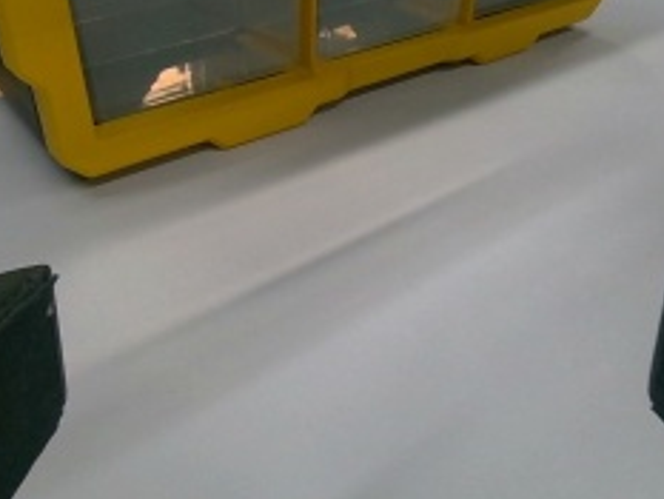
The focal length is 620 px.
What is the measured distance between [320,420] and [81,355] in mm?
81

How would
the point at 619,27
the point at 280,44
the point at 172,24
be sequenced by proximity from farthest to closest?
the point at 619,27, the point at 280,44, the point at 172,24

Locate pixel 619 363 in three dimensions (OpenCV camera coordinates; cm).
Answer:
(9.4, 3.7, 20.8)

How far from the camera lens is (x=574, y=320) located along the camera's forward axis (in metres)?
0.22

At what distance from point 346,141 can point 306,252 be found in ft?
0.30

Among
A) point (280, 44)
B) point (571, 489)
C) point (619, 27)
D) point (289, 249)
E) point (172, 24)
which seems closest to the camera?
point (571, 489)

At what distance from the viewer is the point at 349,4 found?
0.33 m

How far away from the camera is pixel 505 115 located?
1.138ft

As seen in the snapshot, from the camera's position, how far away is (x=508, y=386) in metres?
0.20

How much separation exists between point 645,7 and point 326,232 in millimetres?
407

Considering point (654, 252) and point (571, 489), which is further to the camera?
point (654, 252)

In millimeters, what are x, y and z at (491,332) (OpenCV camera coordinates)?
(54, 28, 216)

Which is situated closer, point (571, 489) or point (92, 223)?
point (571, 489)

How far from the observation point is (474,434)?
0.599 ft

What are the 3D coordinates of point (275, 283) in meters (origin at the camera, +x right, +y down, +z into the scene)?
(-0.022, 0.013, 0.229)

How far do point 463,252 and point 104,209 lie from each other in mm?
151

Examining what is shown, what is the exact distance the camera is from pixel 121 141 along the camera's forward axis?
0.26 metres

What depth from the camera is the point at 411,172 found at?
0.29 meters

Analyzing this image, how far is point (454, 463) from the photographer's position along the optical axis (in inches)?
6.86

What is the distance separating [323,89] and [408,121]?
1.94 inches

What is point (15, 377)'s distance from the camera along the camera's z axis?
7.6cm

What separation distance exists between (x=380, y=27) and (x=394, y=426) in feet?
0.79
